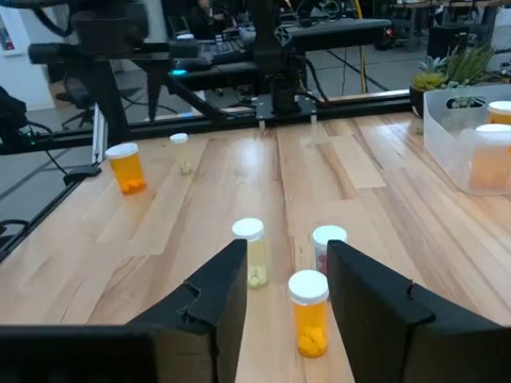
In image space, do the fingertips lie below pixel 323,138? yes
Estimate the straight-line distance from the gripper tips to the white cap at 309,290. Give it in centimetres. 12.4 cm
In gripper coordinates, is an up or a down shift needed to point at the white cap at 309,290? down
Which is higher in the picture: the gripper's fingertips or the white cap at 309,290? the gripper's fingertips
